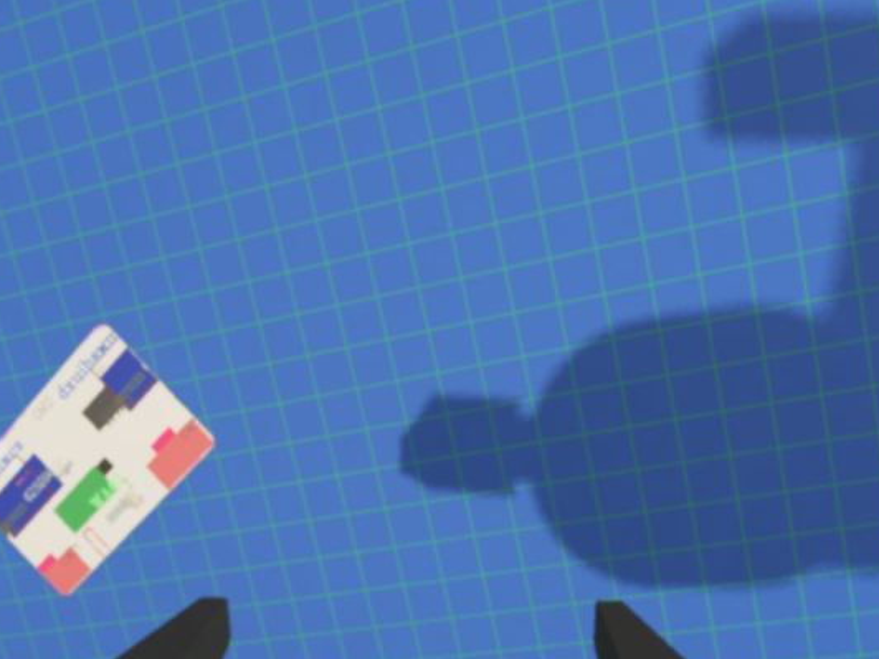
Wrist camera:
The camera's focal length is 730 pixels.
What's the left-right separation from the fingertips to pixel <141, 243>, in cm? Approximately 9.1 cm left.
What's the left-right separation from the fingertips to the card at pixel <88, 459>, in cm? Approximately 11.6 cm left.
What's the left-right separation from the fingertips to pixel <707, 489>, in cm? Approximately 8.2 cm right.
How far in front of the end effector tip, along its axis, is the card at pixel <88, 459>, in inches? Close to 3.8 in.
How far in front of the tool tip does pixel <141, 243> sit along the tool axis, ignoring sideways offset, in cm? It's 10.0 cm.
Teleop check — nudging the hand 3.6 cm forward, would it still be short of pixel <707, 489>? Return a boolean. true
